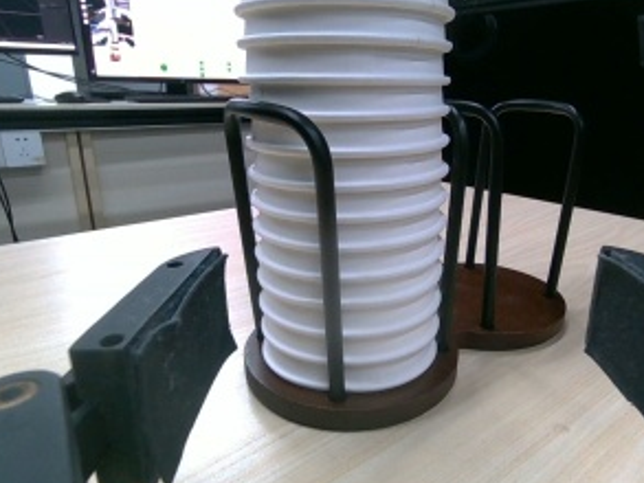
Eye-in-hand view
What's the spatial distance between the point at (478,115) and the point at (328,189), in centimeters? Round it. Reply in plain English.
I get 11 cm.
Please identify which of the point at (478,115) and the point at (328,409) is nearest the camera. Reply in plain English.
The point at (328,409), I think.
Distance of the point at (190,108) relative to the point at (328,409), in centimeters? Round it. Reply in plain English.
approx 120 cm
